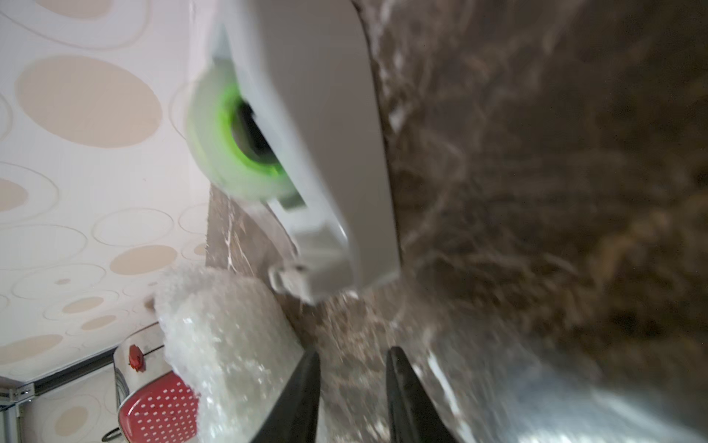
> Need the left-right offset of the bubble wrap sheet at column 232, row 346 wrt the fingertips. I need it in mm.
Roughly 81 mm to the left for the bubble wrap sheet at column 232, row 346.
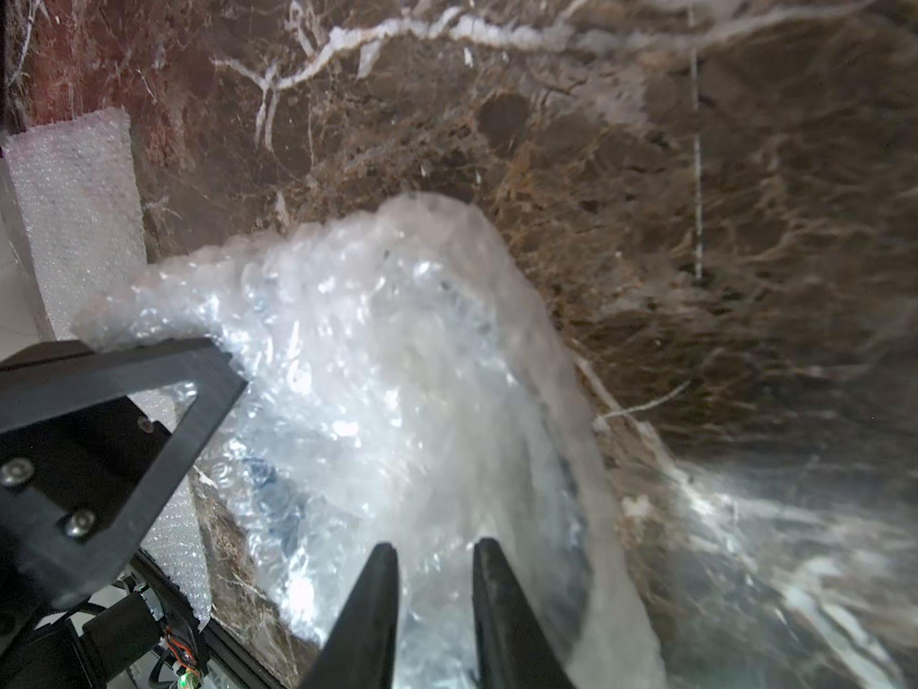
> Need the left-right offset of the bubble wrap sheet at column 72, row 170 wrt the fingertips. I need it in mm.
Roughly 286 mm to the left for the bubble wrap sheet at column 72, row 170.
